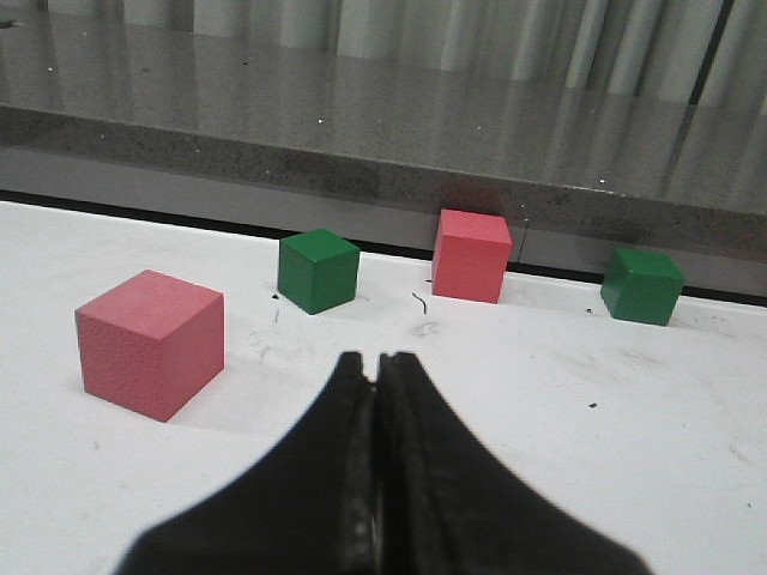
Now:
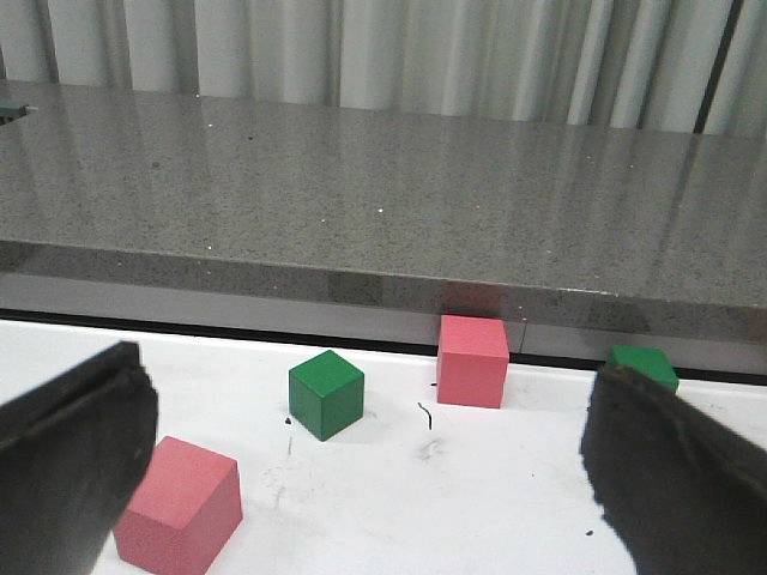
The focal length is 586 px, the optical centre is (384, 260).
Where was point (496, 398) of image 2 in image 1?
[494, 291]
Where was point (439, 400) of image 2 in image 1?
[434, 292]
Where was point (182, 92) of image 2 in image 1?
[175, 29]
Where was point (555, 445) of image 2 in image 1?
[555, 335]
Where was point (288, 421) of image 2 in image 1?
[275, 296]
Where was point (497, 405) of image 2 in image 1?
[495, 300]
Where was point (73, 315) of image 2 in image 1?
[47, 196]
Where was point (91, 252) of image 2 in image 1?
[72, 120]
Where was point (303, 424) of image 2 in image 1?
[292, 300]
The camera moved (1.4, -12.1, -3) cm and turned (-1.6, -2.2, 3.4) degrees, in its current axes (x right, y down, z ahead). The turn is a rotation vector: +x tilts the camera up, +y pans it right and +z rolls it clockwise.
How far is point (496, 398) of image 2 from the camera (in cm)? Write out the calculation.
In image 1: (494, 291)
Lens distortion: small
With the camera's turn undone = (494, 291) rotated by (1.6, 2.2, -3.4) degrees = (519, 268)
Shift in y = 268 - 398 = -130 px
Pixels from centre = 268 - 260 = 8 px
Depth = (focal length * move down - pixels from centre * move ahead) / shift = (586 * (-12.1) - 8 * (-3)) / (-130) = (-7090.6 - (-24)) / (-130) = -7066.6 / (-130) = 54.4 cm
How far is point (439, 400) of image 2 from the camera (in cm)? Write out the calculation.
In image 1: (434, 292)
Lens distortion: small
With the camera's turn undone = (434, 292) rotated by (1.6, 2.2, -3.4) degrees = (458, 272)
Shift in y = 272 - 400 = -128 px
Pixels from centre = 272 - 260 = 12 px
Depth = (focal length * move down - pixels from centre * move ahead) / shift = (586 * (-12.1) - 12 * (-3)) / (-128) = (-7090.6 - (-36)) / (-128) = -7054.6 / (-128) = 55.1 cm
